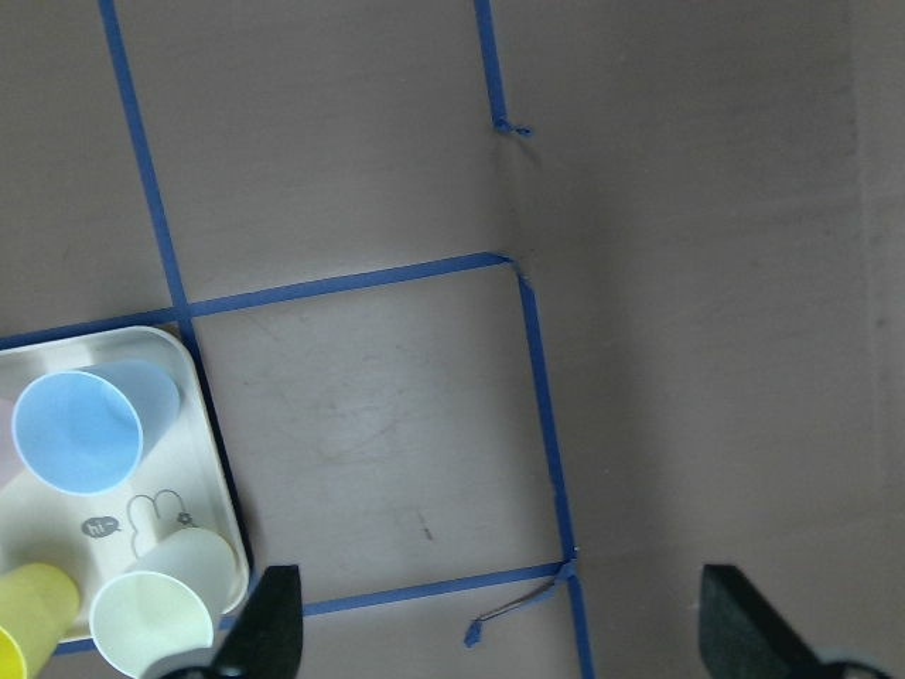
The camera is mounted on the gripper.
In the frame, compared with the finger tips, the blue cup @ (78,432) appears higher.
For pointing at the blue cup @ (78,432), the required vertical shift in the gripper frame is down.
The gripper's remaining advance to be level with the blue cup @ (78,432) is 27.0cm.
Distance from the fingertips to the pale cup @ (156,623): 39.8cm.
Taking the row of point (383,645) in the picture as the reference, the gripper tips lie above it.
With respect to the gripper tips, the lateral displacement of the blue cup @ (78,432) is 26.5cm left.
